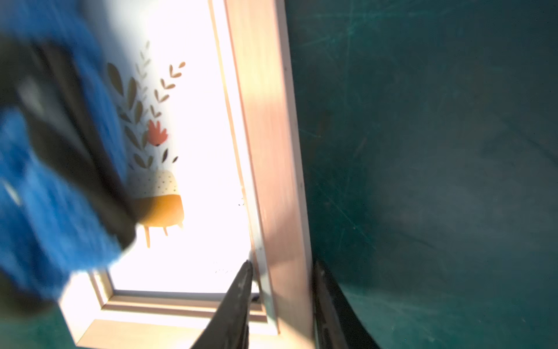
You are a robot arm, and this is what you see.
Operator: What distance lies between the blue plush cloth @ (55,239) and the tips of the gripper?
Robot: The gap is 3.6 in.
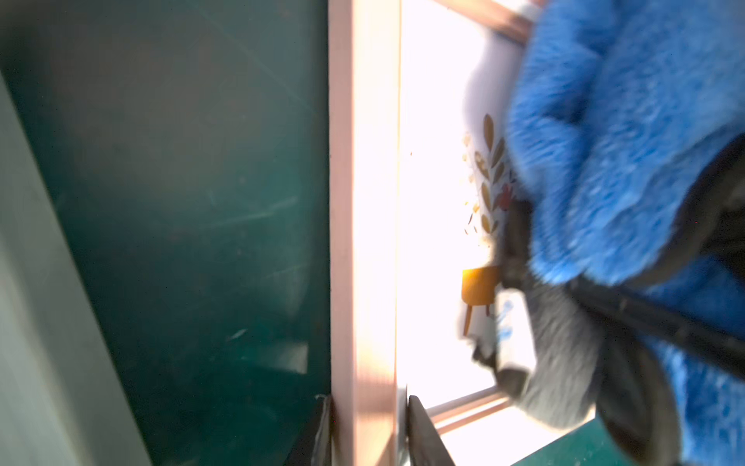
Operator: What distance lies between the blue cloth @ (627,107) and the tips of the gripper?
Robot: The gap is 4.3 in.
